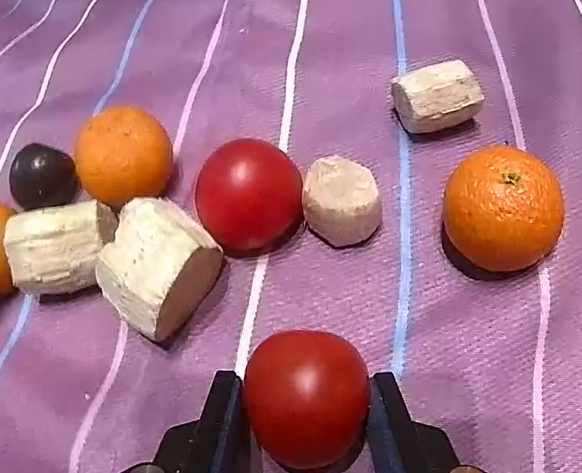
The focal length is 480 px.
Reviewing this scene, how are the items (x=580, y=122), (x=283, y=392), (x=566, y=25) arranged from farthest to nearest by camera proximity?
1. (x=566, y=25)
2. (x=580, y=122)
3. (x=283, y=392)

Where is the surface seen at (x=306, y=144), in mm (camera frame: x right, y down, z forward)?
(5, -32, 168)

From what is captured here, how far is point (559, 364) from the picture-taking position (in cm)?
11.9

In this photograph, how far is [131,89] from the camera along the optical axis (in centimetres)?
19.7

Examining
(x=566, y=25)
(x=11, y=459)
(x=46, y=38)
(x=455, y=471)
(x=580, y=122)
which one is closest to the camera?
(x=455, y=471)

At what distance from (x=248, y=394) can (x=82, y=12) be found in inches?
9.45

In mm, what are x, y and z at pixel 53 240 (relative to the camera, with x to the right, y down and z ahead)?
(-73, 1, 136)

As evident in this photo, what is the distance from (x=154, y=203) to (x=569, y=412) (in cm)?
13.1

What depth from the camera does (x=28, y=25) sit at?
0.245 metres

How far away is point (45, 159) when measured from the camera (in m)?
0.153

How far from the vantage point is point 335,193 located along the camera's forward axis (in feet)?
0.446

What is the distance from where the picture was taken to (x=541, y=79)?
0.168 metres

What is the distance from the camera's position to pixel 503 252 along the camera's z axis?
120mm

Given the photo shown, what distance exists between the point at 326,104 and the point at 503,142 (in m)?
0.067

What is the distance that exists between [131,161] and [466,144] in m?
0.113

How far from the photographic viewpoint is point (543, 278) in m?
0.131

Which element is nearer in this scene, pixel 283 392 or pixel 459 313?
pixel 283 392

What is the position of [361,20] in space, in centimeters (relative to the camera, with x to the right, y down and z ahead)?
(3.1, -9.7, 19.9)

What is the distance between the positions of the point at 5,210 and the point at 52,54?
115mm

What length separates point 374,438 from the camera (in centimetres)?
10.3

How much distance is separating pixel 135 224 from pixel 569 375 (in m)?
0.128

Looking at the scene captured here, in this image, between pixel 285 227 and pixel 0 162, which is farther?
pixel 0 162

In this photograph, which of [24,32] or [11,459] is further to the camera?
[24,32]
